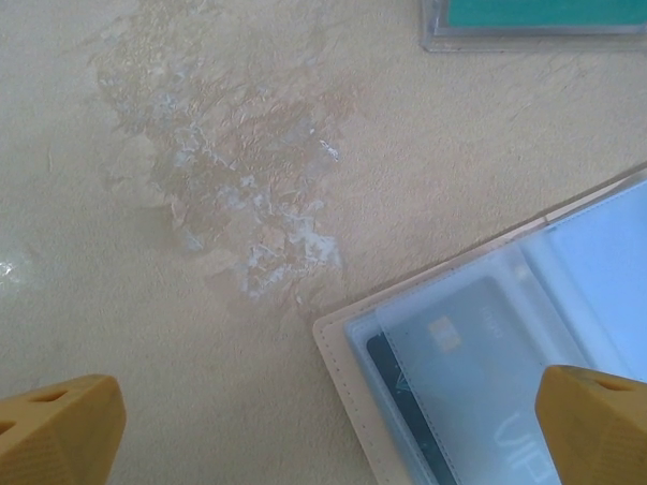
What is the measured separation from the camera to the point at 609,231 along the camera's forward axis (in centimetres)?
15.9

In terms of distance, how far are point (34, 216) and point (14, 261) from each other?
0.021 m

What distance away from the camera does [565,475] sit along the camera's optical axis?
8.5cm

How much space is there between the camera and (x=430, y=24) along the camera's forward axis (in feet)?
0.641

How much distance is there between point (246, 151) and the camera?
18.3cm

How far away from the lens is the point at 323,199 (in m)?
0.175

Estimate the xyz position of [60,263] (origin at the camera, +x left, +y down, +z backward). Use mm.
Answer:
(110, 9, -173)

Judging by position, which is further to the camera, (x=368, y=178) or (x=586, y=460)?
(x=368, y=178)

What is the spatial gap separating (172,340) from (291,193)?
75 millimetres

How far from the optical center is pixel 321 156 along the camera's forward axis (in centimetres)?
18.0

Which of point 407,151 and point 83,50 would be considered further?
point 83,50

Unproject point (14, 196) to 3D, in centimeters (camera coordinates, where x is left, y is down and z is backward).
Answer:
(13.7, -2.0, -18.3)

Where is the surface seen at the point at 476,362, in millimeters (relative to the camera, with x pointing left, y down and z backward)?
(-53, 42, -146)

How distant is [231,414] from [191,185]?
95 millimetres

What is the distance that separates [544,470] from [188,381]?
5.08 inches

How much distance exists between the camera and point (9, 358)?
0.536 ft

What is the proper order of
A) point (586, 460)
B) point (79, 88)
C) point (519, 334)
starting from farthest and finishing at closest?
point (79, 88) → point (519, 334) → point (586, 460)

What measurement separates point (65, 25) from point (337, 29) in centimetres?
13.8

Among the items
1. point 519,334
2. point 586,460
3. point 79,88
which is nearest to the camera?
point 586,460

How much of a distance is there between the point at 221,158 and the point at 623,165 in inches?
6.70

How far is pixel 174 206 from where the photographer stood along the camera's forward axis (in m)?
0.177

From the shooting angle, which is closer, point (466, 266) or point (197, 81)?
point (466, 266)

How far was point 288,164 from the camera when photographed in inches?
7.09
